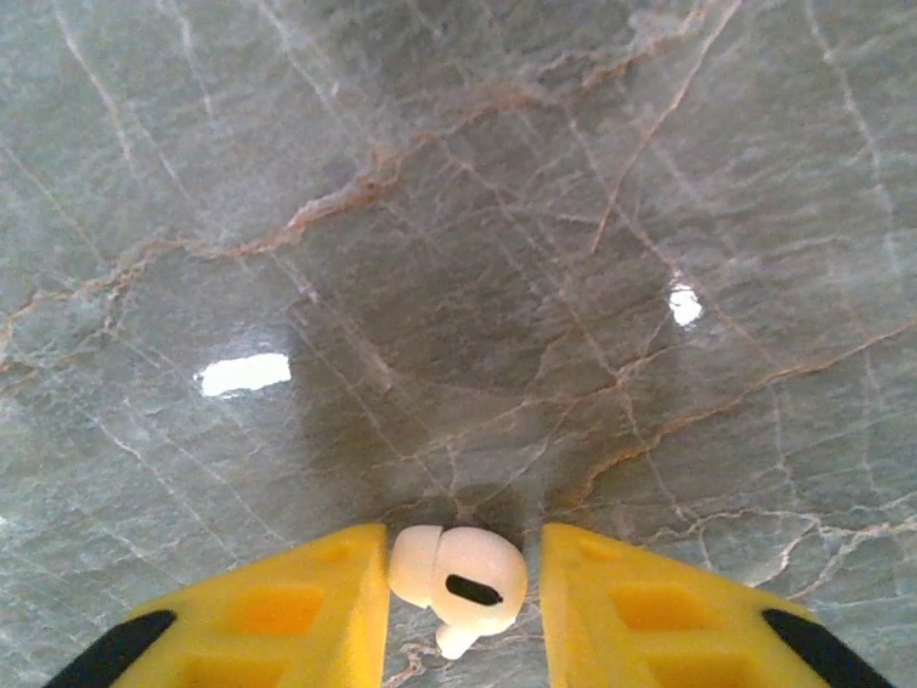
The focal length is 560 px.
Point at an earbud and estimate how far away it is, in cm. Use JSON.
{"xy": [463, 572], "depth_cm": 8.6}
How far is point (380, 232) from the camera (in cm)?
6.8
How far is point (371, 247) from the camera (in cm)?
6.9
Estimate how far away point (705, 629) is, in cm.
6.2
